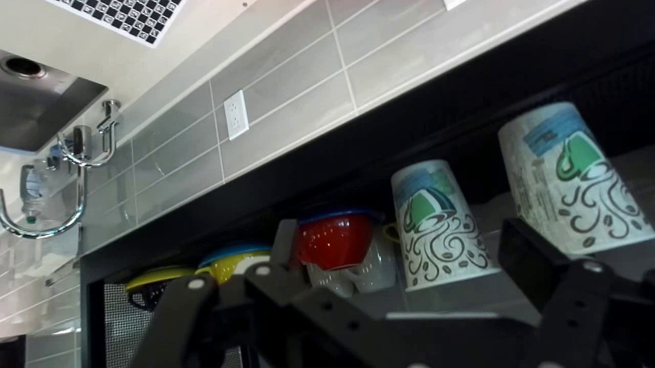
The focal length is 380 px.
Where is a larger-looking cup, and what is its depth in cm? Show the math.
Position in the image: (573, 178)
Endpoints: (518, 117), (604, 250)
Size in pixels = sqrt((604 - 518)**2 + (250 - 117)**2) = 158 px
Real size ~ 11.2 cm
Depth = focal length * real size / size in pixels = 380 * 11.2 / 158 = 26.9 cm
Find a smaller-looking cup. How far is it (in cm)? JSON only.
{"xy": [442, 225], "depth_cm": 32.6}
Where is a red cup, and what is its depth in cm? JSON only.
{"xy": [335, 239], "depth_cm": 41.2}
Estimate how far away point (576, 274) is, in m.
0.111
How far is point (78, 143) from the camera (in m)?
1.185
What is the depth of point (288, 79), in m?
0.834
